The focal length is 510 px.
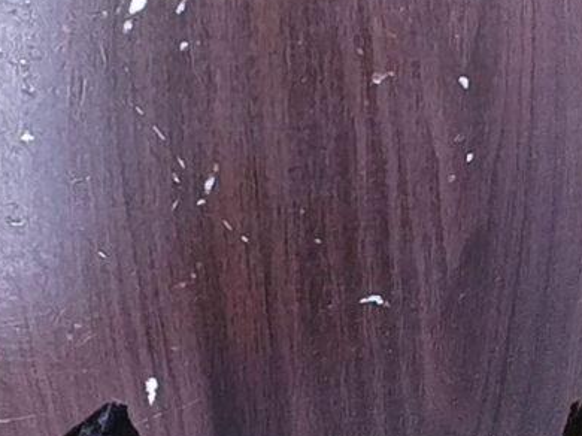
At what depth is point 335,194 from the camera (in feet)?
0.44

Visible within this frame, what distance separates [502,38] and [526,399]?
0.12 m

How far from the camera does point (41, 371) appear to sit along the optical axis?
13.1 centimetres

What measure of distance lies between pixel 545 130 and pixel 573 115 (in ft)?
0.04

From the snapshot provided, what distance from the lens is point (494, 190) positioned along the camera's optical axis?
0.14m

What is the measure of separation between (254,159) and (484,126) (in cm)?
6.6

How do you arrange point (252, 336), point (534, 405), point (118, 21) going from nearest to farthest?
point (118, 21) < point (252, 336) < point (534, 405)

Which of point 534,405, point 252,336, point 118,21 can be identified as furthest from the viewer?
point 534,405

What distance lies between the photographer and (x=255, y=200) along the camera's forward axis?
13.0 cm

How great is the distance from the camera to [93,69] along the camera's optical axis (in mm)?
118

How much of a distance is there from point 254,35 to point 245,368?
0.09 m

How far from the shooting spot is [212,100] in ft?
0.41

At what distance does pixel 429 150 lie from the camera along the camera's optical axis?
13.5cm

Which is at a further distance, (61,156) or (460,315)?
(460,315)

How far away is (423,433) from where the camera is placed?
154 millimetres

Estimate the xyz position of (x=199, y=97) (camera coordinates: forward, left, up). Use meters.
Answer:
(0.123, 0.023, 0.030)

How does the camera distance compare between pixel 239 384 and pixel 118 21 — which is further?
pixel 239 384

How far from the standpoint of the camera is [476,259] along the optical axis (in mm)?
144

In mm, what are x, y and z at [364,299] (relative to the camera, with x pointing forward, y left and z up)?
(140, -20, -23)

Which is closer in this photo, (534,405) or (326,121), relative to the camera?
(326,121)

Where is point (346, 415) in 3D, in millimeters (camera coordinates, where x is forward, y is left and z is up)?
(148, -16, -61)
